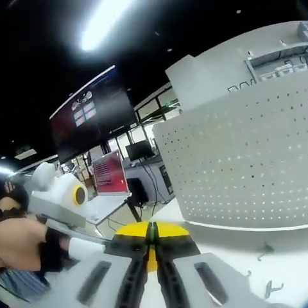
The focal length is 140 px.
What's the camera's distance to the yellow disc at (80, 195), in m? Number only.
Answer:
0.148
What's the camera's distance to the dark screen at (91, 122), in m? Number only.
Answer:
0.642
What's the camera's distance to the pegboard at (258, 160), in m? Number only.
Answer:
0.235
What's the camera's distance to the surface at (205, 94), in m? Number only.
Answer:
2.440
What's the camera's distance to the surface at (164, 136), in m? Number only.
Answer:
0.412
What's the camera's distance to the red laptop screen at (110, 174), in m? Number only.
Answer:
0.754
